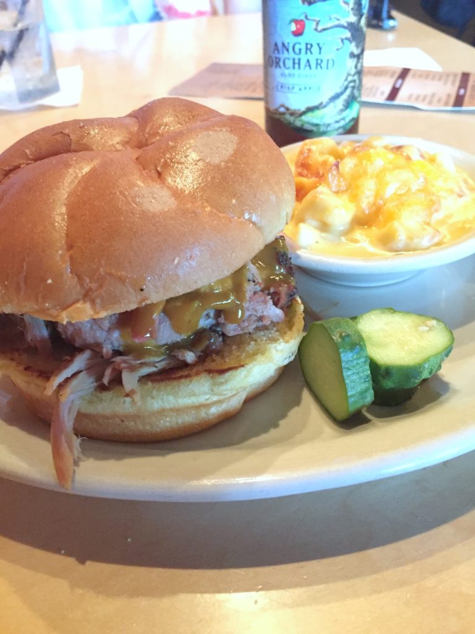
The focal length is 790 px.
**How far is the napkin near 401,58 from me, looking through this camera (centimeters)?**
63.1

